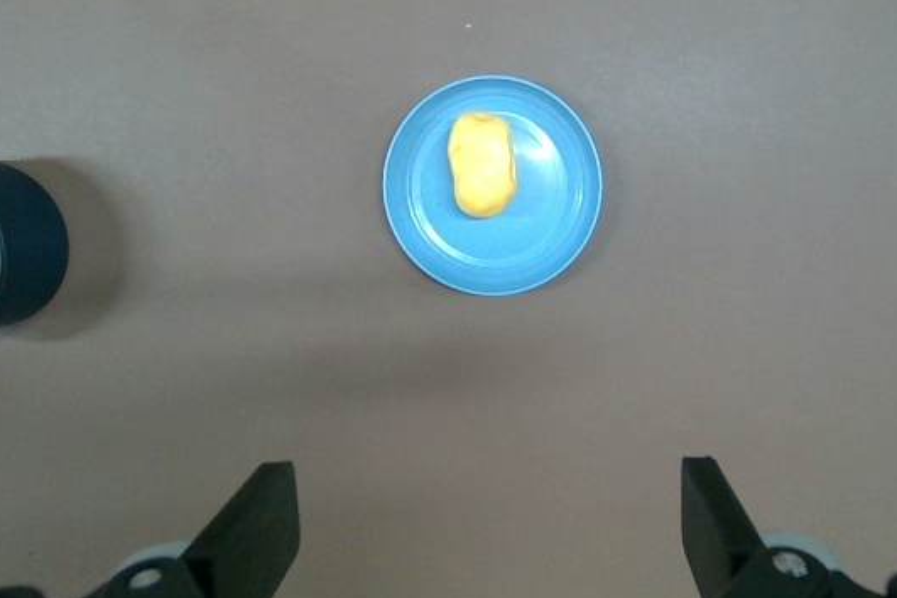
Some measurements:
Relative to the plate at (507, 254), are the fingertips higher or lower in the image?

lower

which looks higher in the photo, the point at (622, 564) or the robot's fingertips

the robot's fingertips

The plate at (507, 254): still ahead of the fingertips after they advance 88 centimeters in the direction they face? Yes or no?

no

